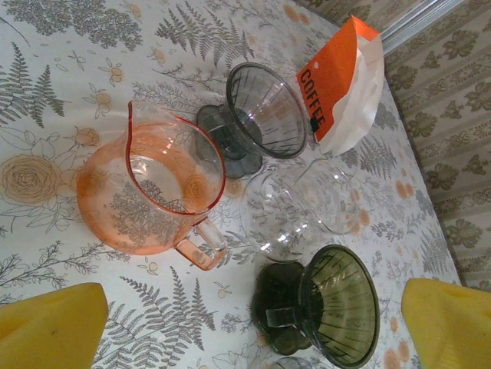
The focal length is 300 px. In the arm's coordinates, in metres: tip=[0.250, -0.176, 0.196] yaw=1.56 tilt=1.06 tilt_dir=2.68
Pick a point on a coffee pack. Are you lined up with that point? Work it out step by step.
Coffee pack: pixel (341, 81)
Going straight down, the gripper lands at: (105, 316)
Error right in the image: about 0.233 m
Error up in the image: about 0.304 m
Image right, in the arm's axes = (cos(yaw), sin(yaw)) = (cos(1.56), sin(1.56)) = (0.011, 1.000)
Image up, in the arm's axes = (-sin(yaw), cos(yaw)) = (-1.000, 0.011)
Move = error right * image right + error up * image up = 0.233 * (0.011, 1.000) + 0.304 * (-1.000, 0.011) = (-0.301, 0.236) m
Target = tip + move = (0.250, -0.176) + (-0.301, 0.236) = (-0.051, 0.060) m
Distance to move = sqrt((-0.301)^2 + 0.236^2) = 0.382 m
Lined up (within 0.02 m)? 0.382 >= 0.02, so no
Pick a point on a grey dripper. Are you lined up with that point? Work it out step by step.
Grey dripper: pixel (265, 111)
Going straight down, the gripper lands at: (105, 316)
Error right in the image: about 0.118 m
Error up in the image: about 0.215 m
Image right, in the arm's axes = (cos(yaw), sin(yaw)) = (cos(1.56), sin(1.56)) = (0.011, 1.000)
Image up, in the arm's axes = (-sin(yaw), cos(yaw)) = (-1.000, 0.011)
Move = error right * image right + error up * image up = 0.118 * (0.011, 1.000) + 0.215 * (-1.000, 0.011) = (-0.214, 0.120) m
Target = tip + move = (0.250, -0.176) + (-0.214, 0.120) = (0.036, -0.056) m
Distance to move = sqrt((-0.214)^2 + 0.120^2) = 0.245 m
Lined up (within 0.02 m)? 0.245 >= 0.02, so no
